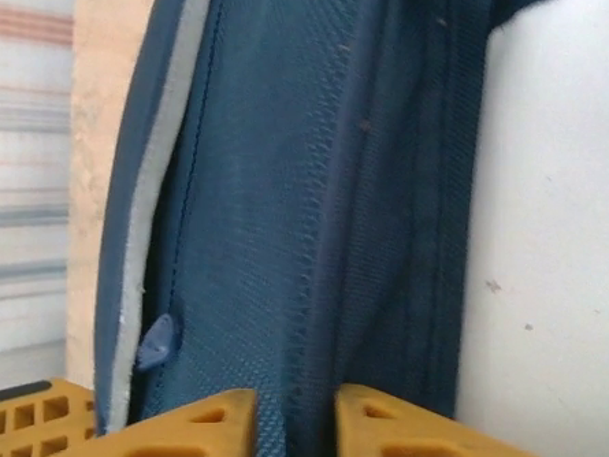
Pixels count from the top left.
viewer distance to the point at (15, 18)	56 cm
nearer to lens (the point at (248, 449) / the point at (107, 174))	The point at (248, 449)
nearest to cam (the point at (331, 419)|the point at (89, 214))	The point at (331, 419)
